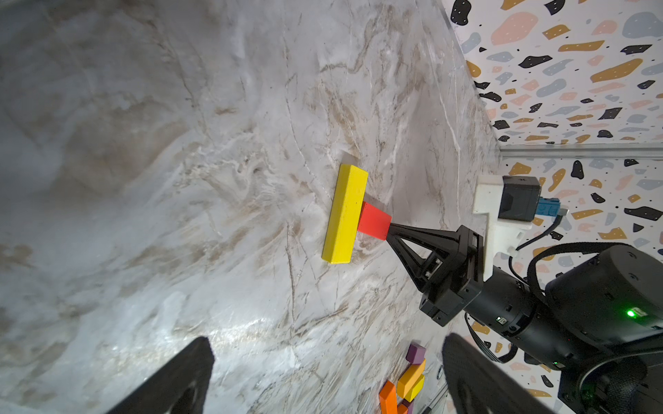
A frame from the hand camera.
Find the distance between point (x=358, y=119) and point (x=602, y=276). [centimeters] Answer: About 22.8 centimetres.
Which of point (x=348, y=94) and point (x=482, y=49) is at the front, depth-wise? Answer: Point (x=348, y=94).
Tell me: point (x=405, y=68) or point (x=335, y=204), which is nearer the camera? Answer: Point (x=335, y=204).
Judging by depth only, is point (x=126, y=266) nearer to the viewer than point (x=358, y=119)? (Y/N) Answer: Y.
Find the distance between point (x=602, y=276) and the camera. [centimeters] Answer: About 17.6 centimetres.
